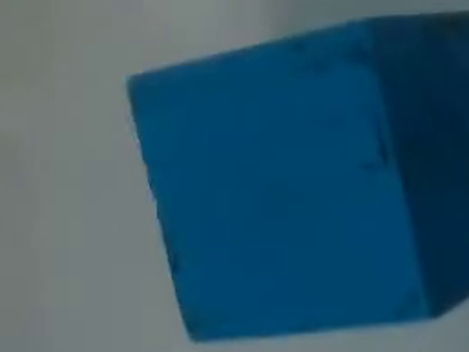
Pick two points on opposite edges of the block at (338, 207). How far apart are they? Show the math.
Real size ≈ 5.0 cm
Edge pixels: (298, 37), (367, 324)
Size in the image = √((367 - 298)² + (324 - 37)²) = 295 px
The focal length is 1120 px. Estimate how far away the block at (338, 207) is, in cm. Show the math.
Distance from the camera = focal length × real size / size in the image = 1120 × 5.0 / 295 = 19.0 cm
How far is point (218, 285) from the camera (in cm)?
20.3
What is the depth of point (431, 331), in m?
0.245
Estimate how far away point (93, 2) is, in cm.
27.0
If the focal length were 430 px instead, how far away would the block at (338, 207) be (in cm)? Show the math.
Distance from the camera = focal length × real size / size in the image = 430 × 5.0 / 295 = 7.3 cm
